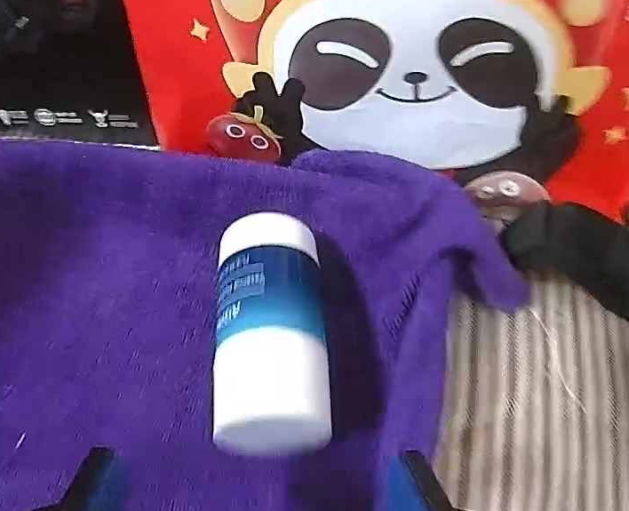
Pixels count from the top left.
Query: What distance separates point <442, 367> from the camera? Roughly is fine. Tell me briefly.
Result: 16 cm.
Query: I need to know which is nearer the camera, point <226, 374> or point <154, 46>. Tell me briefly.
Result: Going with point <226, 374>.
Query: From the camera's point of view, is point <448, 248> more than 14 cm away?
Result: yep
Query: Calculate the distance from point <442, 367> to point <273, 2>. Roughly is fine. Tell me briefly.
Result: Approximately 14 cm.
